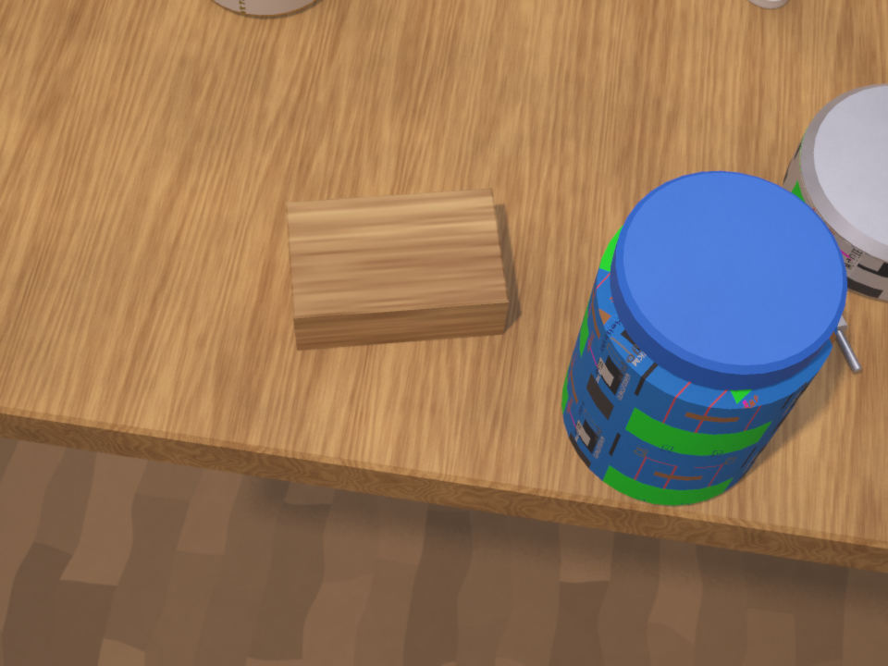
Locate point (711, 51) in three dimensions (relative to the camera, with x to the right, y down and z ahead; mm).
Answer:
(116, -122, 577)

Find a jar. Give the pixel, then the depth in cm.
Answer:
(700,335), 38.7 cm

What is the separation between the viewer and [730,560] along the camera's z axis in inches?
56.48

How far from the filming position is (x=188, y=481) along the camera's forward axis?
1446 millimetres

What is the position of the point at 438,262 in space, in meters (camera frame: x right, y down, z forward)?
(-0.002, -0.026, 0.493)

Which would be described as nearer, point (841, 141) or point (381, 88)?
point (841, 141)

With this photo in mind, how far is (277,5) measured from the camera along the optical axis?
0.56m

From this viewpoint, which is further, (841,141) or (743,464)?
(841,141)

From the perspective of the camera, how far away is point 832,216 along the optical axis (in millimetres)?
503

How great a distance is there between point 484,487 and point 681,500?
0.232 ft

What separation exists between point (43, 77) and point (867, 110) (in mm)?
334

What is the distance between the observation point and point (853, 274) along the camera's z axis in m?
0.51

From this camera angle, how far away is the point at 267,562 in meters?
1.41

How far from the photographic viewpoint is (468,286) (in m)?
0.49

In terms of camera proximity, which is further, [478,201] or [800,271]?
[478,201]

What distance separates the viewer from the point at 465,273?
491mm

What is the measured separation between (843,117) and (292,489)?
1012mm

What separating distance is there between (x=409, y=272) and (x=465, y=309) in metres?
0.03
